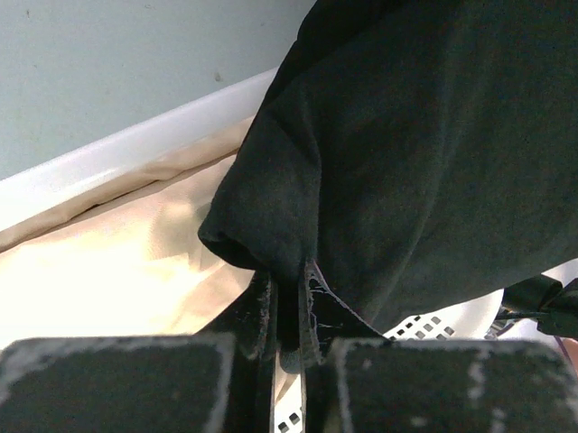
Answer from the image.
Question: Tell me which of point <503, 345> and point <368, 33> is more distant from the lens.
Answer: point <368, 33>

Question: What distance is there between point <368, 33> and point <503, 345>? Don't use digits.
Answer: six inches

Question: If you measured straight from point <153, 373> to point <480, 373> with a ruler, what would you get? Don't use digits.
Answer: one inch

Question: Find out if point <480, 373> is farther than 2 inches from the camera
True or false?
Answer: false

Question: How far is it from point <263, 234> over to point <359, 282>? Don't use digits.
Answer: three inches

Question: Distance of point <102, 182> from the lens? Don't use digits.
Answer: five inches

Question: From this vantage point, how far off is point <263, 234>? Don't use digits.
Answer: five inches

